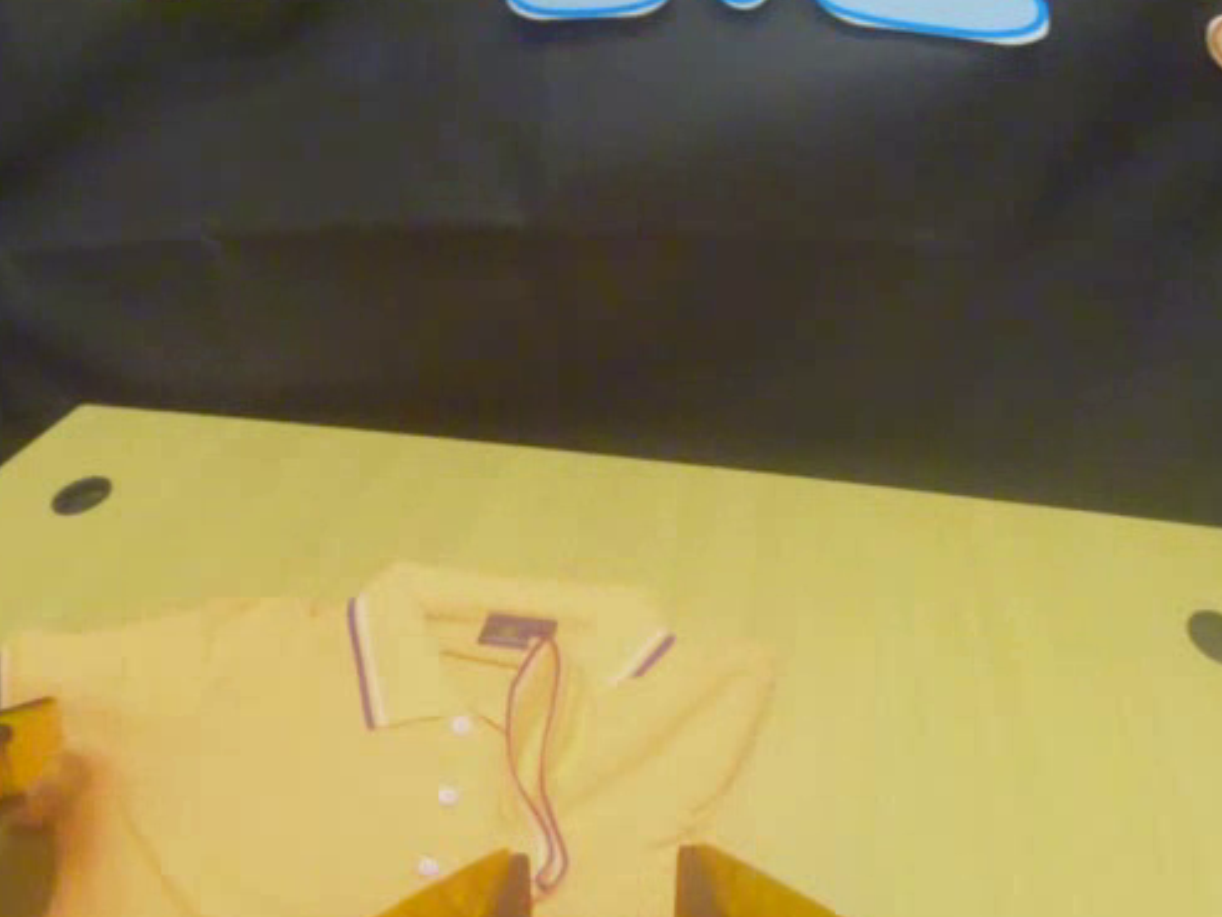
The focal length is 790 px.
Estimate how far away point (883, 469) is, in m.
0.60
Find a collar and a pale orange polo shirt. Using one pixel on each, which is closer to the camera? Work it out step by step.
Collar: at (613, 638), depth ≈ 44.6 cm
Pale orange polo shirt: at (328, 749), depth ≈ 35.8 cm
Depths: 35.8 < 44.6
Closer to the camera: pale orange polo shirt
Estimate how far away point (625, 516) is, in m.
0.56
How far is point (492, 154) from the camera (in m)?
0.51
